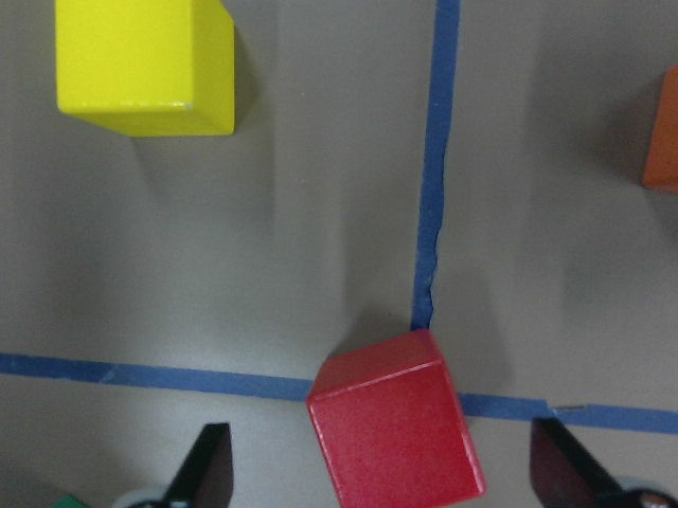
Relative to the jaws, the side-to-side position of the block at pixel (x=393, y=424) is 0.2 inches to the right.
